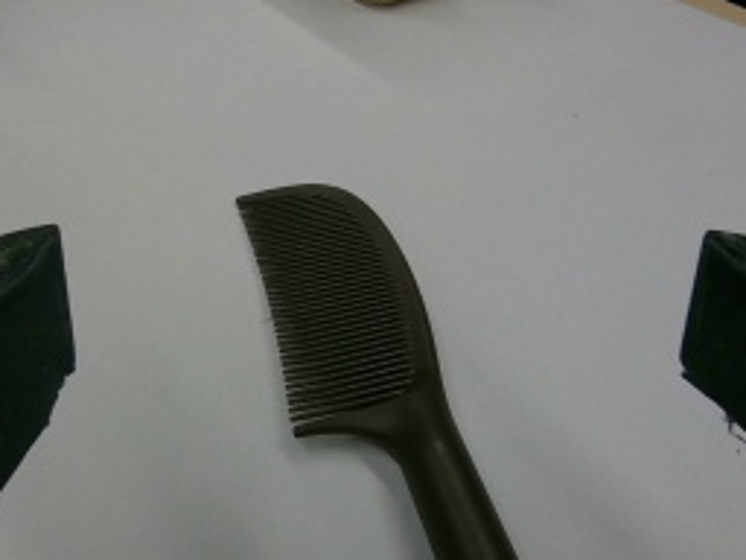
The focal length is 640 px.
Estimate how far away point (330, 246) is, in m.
0.230
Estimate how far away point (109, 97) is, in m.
0.297
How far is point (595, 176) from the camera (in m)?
0.281
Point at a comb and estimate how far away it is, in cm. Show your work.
Position in the image: (359, 363)
Opposite edges: (289, 410), (434, 357)
Size in pixels = sqrt((434 - 289)**2 + (410 - 357)**2) = 154 px
True size ~ 4.7 cm
Depth = focal length * true size / size in pixels = 640 * 4.7 / 154 = 19.5 cm
